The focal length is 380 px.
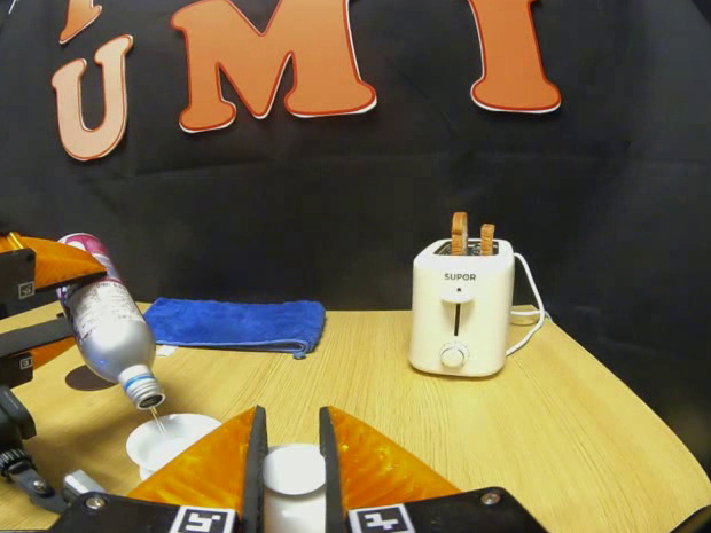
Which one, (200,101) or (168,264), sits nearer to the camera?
(200,101)

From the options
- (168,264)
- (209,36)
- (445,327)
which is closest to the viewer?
(445,327)

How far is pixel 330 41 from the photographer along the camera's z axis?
18.50 inches

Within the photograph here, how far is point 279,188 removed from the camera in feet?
1.877

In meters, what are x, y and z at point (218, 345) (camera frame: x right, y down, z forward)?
(-0.197, 0.135, 0.497)

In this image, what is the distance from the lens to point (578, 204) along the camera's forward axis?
19.67 inches

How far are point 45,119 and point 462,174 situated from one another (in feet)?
3.095

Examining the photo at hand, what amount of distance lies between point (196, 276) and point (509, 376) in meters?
0.569

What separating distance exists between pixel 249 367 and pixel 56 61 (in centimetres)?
93.8

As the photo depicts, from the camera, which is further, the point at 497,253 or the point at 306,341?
the point at 306,341

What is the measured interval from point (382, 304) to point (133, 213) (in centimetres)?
52.3

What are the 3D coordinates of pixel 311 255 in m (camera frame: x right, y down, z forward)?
(-0.073, -0.022, 0.605)

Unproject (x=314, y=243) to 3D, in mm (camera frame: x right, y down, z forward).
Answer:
(-67, -43, 598)

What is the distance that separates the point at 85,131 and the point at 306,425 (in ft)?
2.557

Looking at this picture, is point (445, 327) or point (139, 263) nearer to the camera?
point (445, 327)

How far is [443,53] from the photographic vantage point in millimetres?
454

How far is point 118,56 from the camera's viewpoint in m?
0.516

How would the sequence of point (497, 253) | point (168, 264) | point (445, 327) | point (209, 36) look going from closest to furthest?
point (445, 327)
point (497, 253)
point (209, 36)
point (168, 264)

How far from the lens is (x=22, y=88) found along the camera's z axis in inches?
21.89

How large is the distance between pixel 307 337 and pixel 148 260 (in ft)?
1.317

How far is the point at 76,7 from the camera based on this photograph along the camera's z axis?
47.7 cm

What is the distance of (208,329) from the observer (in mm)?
539

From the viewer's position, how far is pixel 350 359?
474 mm
